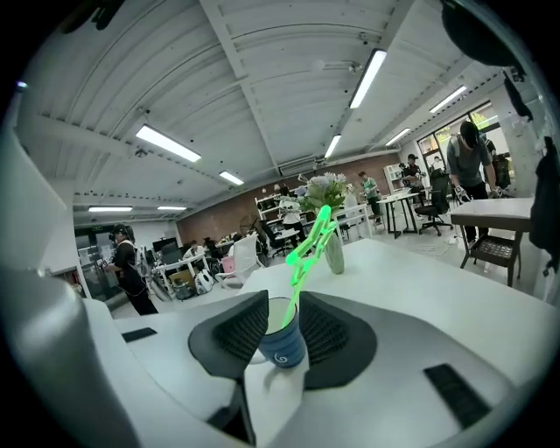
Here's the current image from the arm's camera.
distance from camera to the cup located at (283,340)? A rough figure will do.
about 14 cm
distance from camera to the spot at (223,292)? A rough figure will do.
about 245 cm
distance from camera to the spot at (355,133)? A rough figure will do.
about 361 cm
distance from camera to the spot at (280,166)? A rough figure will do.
about 471 cm
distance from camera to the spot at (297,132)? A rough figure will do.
about 316 cm
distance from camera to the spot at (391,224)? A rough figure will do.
about 300 cm
